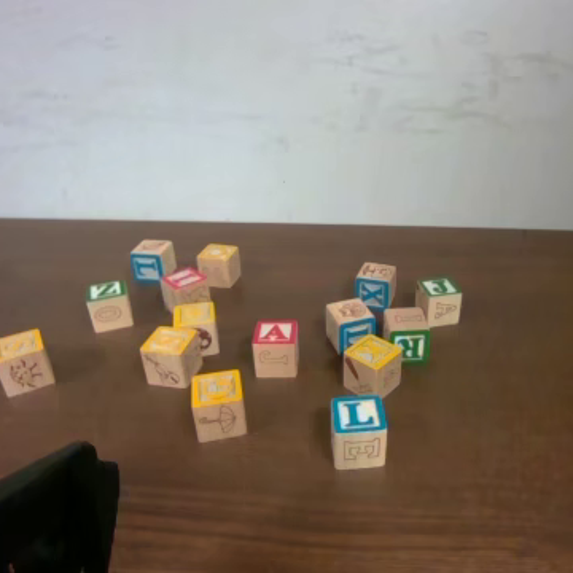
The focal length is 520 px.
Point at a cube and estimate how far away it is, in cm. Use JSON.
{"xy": [357, 411], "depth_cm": 30.5}
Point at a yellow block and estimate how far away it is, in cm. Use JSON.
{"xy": [217, 389], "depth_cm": 32.2}
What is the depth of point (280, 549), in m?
0.261
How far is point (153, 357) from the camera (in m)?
0.359
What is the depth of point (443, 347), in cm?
41.6
